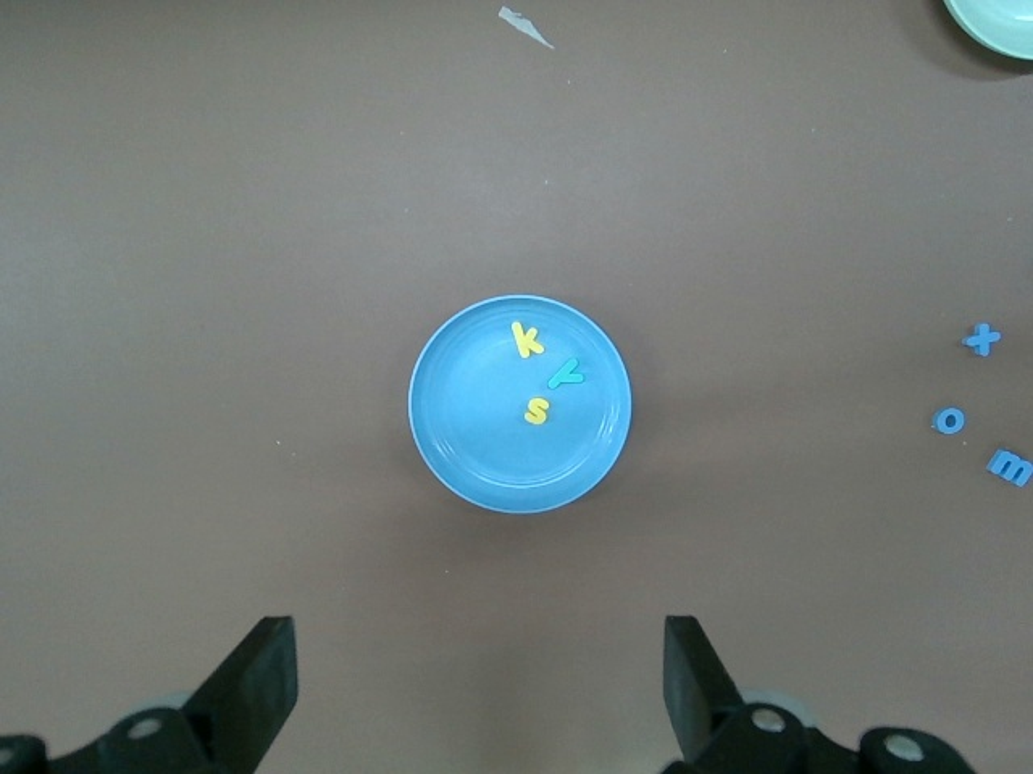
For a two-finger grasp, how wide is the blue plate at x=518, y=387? Close to 20 centimetres.
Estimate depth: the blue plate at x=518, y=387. I'd say 57 centimetres.
